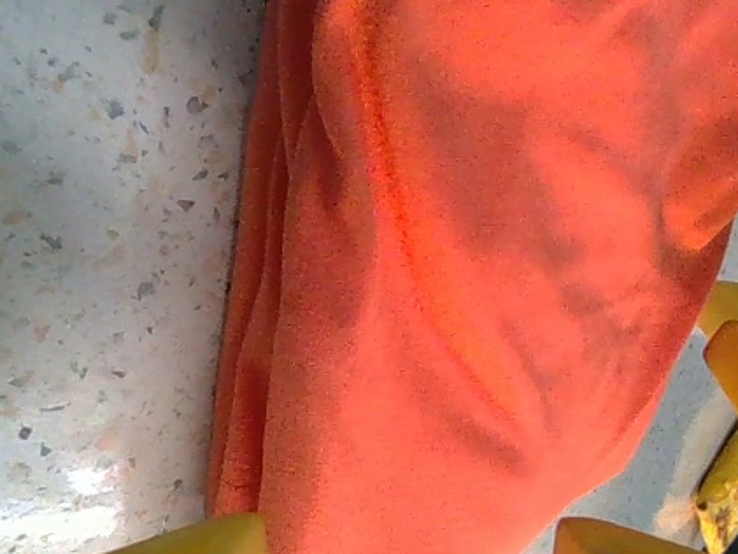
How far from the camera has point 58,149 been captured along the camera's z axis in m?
0.097

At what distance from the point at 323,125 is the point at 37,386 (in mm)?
59

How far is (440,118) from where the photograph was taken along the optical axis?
11.9 cm

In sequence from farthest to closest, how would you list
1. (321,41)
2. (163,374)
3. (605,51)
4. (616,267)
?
(616,267) > (605,51) > (163,374) > (321,41)

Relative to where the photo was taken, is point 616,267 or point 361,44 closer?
point 361,44

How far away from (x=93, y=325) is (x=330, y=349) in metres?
0.038

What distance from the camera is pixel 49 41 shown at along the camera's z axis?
9.1 cm

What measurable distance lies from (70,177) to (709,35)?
16.1 centimetres

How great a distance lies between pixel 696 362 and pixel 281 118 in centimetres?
35.4

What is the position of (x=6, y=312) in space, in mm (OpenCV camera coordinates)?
(-52, 5, 99)

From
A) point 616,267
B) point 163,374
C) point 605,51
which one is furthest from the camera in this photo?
point 616,267

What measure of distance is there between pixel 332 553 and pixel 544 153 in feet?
0.303

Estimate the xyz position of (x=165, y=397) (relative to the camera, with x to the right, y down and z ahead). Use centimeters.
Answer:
(-3.7, 2.2, 12.4)

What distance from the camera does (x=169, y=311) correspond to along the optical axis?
0.119 m

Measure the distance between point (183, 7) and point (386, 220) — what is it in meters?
0.045

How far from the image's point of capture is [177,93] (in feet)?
0.350

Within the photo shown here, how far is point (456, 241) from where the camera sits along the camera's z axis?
0.132m

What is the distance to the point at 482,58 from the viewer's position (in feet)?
0.394

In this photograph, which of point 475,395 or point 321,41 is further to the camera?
point 475,395

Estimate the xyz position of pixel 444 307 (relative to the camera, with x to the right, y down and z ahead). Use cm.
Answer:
(1.5, 0.6, 13.7)

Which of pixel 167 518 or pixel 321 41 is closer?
pixel 321 41

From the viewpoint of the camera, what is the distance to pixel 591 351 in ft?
0.637

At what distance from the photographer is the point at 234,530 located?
0.270ft
